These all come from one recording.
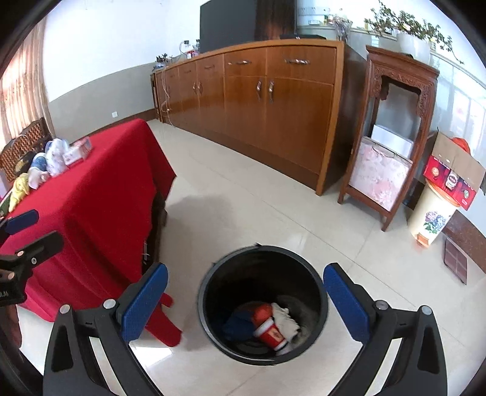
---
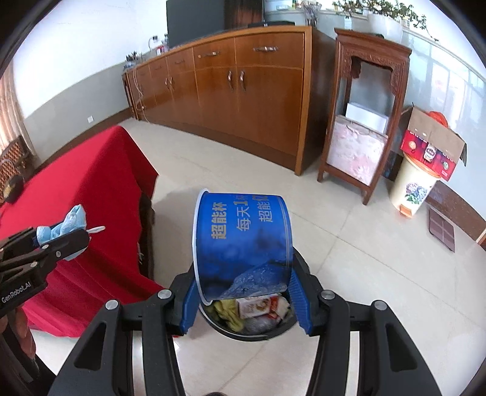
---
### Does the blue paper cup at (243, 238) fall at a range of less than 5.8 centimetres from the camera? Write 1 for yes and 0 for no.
0

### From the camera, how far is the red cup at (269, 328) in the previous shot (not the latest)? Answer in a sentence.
Seen from the camera, the red cup at (269, 328) in the previous shot (not the latest) lies at a depth of 40.6 centimetres.

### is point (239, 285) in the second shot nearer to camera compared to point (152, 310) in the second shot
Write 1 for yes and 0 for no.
0

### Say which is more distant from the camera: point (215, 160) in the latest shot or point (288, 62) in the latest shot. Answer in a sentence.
Between point (215, 160) in the latest shot and point (288, 62) in the latest shot, the more distant from the lens is point (215, 160) in the latest shot.

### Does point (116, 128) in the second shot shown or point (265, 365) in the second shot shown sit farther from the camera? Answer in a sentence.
Between point (116, 128) in the second shot shown and point (265, 365) in the second shot shown, the one lying at greater depth is point (116, 128) in the second shot shown.

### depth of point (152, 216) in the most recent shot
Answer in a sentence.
The z-distance from the camera to point (152, 216) in the most recent shot is 79.7 centimetres.

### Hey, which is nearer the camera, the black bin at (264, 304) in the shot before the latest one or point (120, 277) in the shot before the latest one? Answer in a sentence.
Between point (120, 277) in the shot before the latest one and the black bin at (264, 304) in the shot before the latest one, the nearer to the camera turns out to be point (120, 277) in the shot before the latest one.

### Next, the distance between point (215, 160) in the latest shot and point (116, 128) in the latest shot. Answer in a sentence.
Going straight from point (215, 160) in the latest shot to point (116, 128) in the latest shot covers 68.1 centimetres.

